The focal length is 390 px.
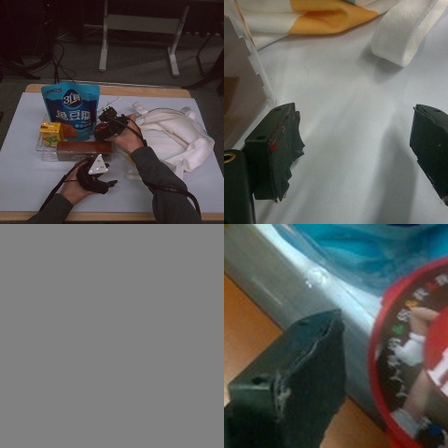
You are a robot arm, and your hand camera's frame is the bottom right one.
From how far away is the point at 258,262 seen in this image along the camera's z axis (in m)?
0.22

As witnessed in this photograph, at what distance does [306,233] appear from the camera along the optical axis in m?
0.14

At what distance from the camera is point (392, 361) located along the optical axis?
0.278 ft

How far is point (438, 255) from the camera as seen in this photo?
0.426 ft

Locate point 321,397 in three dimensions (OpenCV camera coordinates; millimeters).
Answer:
(-3, 13, 84)

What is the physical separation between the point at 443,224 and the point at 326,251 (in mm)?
51

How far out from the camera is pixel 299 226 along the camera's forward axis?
0.473 ft

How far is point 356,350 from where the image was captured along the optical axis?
7.67 inches

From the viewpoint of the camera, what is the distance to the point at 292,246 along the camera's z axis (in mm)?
216

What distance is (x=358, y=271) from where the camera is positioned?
160 mm

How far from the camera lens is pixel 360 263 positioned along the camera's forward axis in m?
0.15

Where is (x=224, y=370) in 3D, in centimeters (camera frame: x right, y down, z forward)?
(-3.5, 1.1, 14.2)

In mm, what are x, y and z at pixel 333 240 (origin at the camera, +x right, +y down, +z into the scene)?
(0, -33, 139)
